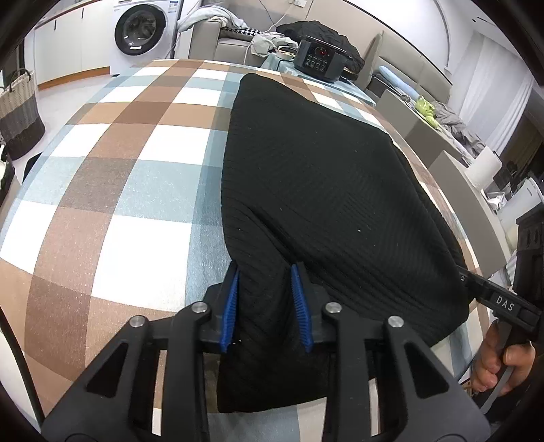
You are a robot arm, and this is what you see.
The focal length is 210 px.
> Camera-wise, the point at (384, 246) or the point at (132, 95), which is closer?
Pretty sure it's the point at (384, 246).
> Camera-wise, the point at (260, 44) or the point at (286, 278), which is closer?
Pretty sure it's the point at (286, 278).
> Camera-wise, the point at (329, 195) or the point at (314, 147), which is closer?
Pretty sure it's the point at (329, 195).
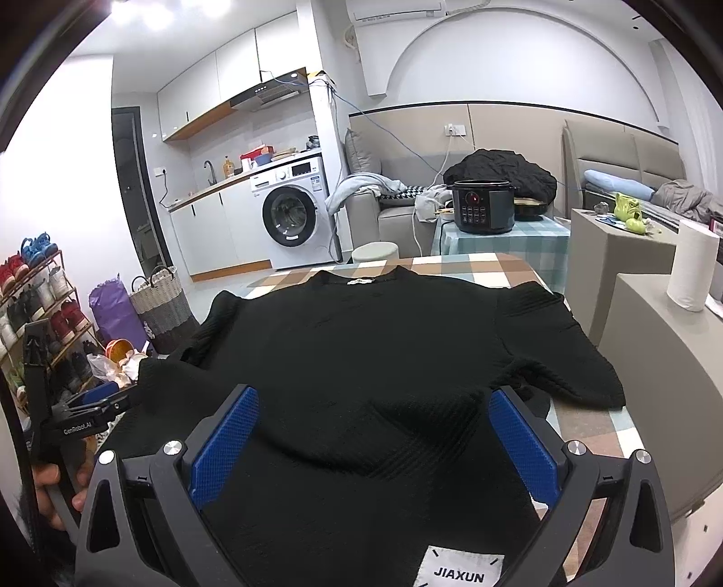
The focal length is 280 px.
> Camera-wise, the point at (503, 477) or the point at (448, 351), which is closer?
Pretty sure it's the point at (503, 477).
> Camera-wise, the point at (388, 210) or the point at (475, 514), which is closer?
Pretty sure it's the point at (475, 514).
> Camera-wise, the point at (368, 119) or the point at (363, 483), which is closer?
Pretty sure it's the point at (363, 483).
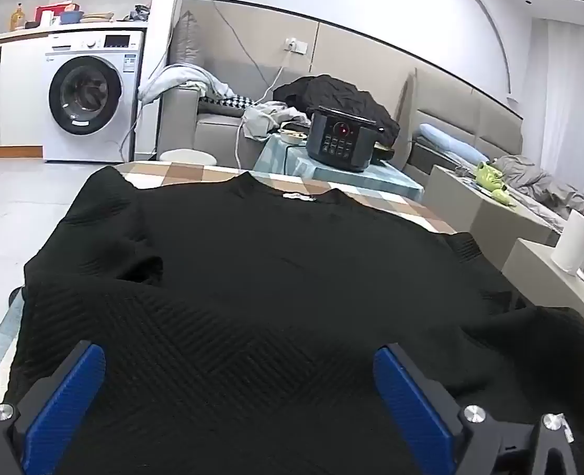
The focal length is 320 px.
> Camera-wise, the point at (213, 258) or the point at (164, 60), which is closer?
Pretty sure it's the point at (213, 258).
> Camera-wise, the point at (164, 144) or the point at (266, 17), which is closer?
Pretty sure it's the point at (164, 144).
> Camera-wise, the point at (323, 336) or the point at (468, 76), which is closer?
Pretty sure it's the point at (323, 336).
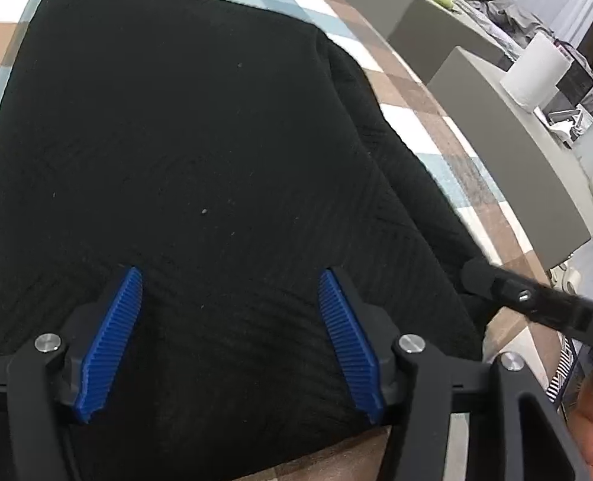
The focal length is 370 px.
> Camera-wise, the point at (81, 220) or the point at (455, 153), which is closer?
Pretty sure it's the point at (81, 220).
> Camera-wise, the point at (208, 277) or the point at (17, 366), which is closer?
Pretty sure it's the point at (17, 366).
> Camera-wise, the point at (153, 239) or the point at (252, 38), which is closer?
Pretty sure it's the point at (153, 239).
